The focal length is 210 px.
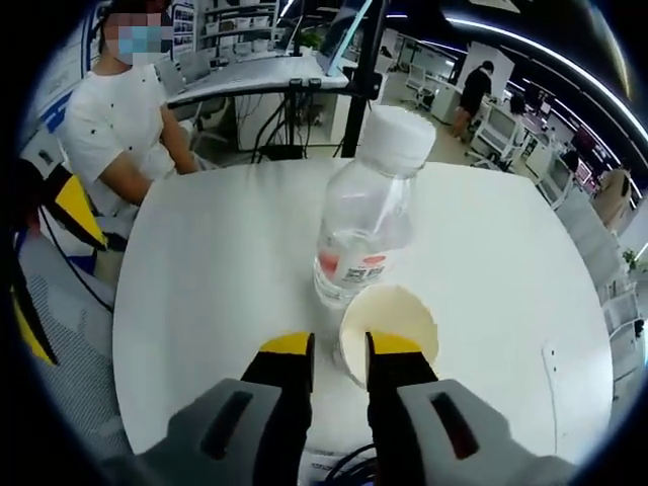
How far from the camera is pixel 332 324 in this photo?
0.627ft

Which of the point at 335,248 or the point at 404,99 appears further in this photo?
the point at 404,99

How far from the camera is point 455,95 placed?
8.659 ft

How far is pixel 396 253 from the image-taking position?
4.97 inches

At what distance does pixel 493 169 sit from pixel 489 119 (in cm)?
68.9

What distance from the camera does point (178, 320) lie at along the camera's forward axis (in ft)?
0.530

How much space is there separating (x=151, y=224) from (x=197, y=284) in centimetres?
13.6

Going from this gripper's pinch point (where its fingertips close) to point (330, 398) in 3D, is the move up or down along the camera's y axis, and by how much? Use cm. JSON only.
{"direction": "down", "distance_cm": 8.4}

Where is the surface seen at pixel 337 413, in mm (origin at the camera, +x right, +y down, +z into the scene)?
(4, 152, 138)

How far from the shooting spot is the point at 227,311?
0.180 metres

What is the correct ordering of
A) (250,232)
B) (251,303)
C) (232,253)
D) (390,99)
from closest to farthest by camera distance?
1. (251,303)
2. (232,253)
3. (250,232)
4. (390,99)

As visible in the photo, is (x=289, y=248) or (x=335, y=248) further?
(x=289, y=248)

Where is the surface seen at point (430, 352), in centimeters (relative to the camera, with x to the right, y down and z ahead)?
(6.1, 7.3, 11.1)

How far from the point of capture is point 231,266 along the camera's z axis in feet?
0.689

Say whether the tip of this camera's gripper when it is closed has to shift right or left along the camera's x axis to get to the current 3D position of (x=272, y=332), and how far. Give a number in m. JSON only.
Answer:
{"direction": "left", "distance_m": 0.067}

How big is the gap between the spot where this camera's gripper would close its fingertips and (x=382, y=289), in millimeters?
31

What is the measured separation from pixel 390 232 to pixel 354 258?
25 millimetres

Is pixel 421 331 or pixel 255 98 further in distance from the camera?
pixel 255 98

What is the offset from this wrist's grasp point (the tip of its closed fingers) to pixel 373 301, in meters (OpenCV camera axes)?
(0.015, -0.013, 0.008)

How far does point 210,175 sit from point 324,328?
28.6 cm

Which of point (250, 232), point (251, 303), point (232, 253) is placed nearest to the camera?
point (251, 303)

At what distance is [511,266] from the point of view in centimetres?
27.3

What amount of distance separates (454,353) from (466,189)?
0.340m

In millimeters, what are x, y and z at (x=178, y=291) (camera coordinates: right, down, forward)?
(-165, 57, 180)

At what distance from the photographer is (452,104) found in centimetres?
279.7

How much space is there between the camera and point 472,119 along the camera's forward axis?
248.9 centimetres

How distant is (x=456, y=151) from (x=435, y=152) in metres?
0.499
